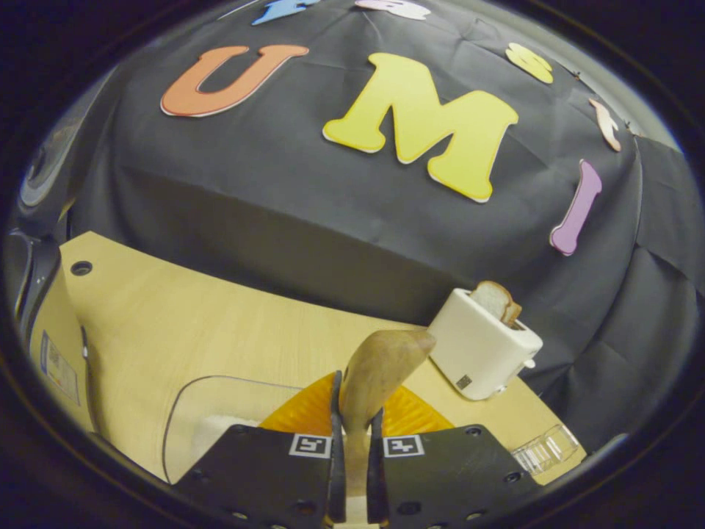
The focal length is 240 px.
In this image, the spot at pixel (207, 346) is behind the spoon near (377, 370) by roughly 182 millimeters.
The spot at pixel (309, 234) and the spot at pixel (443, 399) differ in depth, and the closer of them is the spot at pixel (443, 399).
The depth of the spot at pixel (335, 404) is 94 millimeters.
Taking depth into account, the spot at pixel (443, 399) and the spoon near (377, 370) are 348 millimeters apart.
